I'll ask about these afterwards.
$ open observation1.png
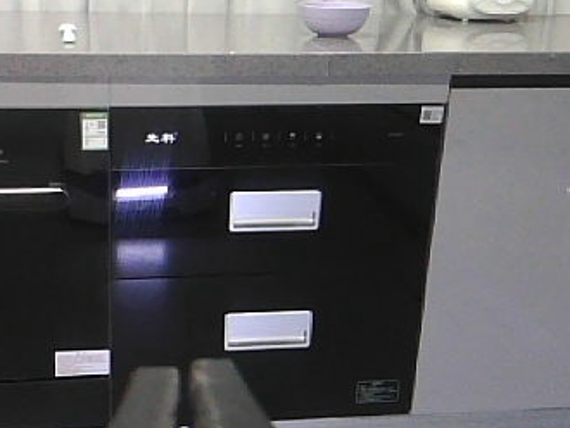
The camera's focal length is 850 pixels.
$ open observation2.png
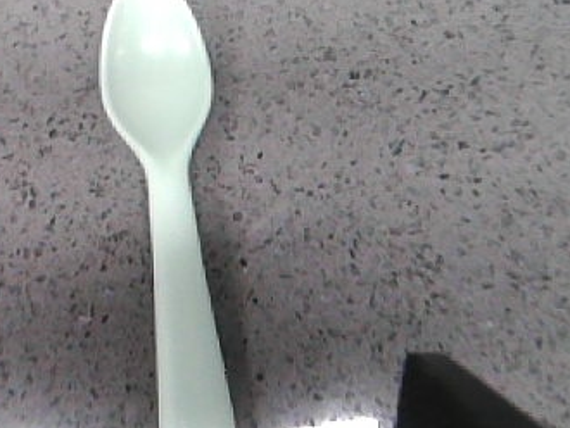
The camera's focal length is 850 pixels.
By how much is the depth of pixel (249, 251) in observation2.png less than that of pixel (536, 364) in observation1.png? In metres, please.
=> 1.50 meters
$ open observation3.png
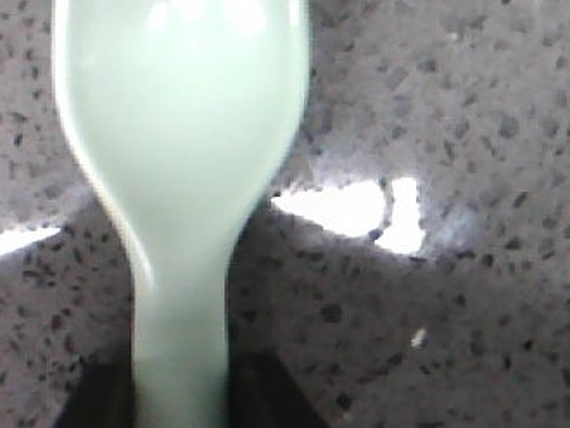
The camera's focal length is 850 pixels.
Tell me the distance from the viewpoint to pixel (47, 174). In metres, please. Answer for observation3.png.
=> 0.12 meters
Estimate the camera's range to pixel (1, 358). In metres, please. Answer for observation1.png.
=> 1.48 meters
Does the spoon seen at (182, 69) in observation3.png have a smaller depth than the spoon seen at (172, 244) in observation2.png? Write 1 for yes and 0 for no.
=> 1
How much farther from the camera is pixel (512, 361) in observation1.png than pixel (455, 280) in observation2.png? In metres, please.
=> 1.48 meters
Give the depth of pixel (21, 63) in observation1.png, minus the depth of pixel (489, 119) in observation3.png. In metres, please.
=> 1.19 meters
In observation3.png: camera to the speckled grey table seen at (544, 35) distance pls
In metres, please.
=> 0.12 meters
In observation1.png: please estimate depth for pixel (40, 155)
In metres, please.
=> 1.38 meters
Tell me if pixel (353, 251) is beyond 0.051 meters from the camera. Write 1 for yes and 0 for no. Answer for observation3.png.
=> 1
